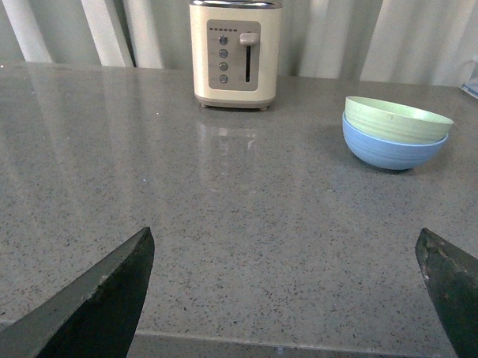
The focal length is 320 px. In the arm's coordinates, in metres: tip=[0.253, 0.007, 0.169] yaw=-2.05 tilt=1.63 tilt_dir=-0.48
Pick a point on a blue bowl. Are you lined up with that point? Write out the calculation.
Blue bowl: pixel (380, 152)
Spot straight below the gripper: below the image
Error right in the image ~ 0.149 m
Error up in the image ~ 0.269 m
Image right, in the arm's axes = (cos(yaw), sin(yaw)) = (cos(-2.05), sin(-2.05)) = (-0.461, -0.887)
Image up, in the arm's axes = (-sin(yaw), cos(yaw)) = (0.887, -0.461)
Move = error right * image right + error up * image up = 0.149 * (-0.461, -0.887) + 0.269 * (0.887, -0.461) = (0.170, -0.256) m
New position = tip + move = (0.253, 0.007) + (0.170, -0.256) = (0.423, -0.249) m
Length of the move = sqrt(0.170**2 + (-0.256)**2) = 0.307 m
Lined up (within 0.02 m)? 0.307 >= 0.02, so no
